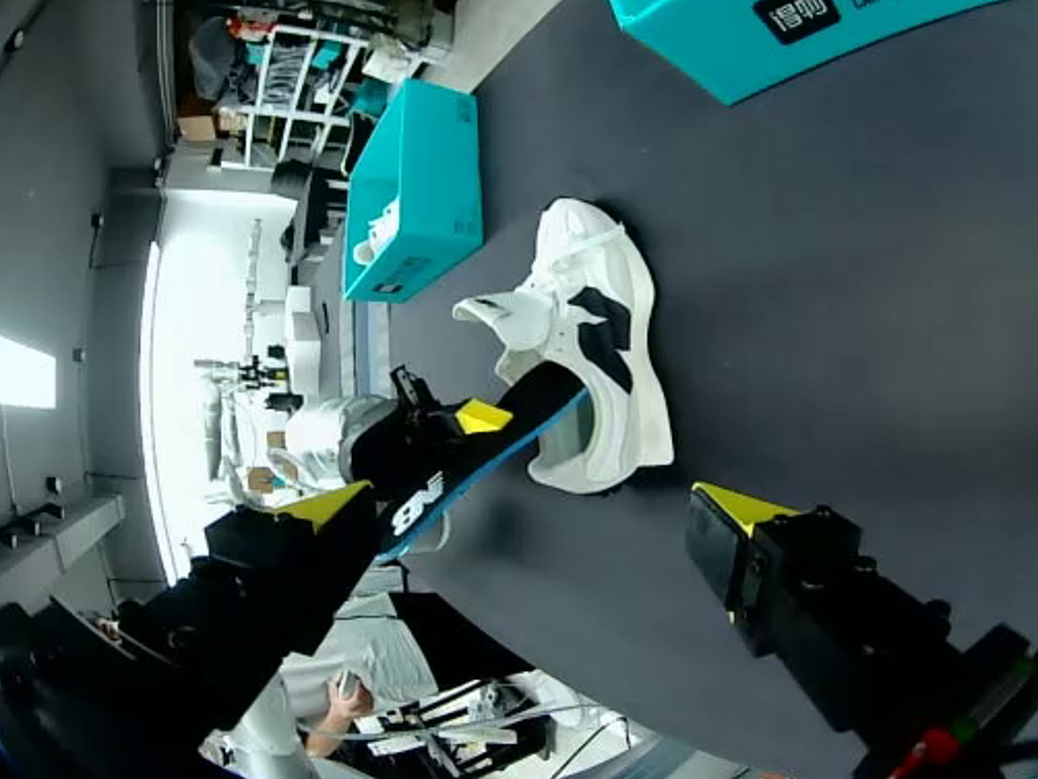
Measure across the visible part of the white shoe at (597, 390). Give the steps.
Actual span ≈ 20.7 cm
Endpoints: (536, 261), (636, 470)
Apparent span = √((636 - 536)² + (470 - 261)²) = 232 px
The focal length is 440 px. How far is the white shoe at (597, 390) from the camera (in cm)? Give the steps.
Depth = focal length × actual span / apparent span = 440 × 20.7 / 232 = 39.3 cm
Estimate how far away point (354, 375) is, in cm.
141.3
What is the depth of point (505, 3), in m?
2.178
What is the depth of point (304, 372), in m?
1.988
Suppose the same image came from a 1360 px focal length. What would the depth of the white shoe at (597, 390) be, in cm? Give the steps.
Depth = focal length × actual span / apparent span = 1360 × 20.7 / 232 = 121.3 cm
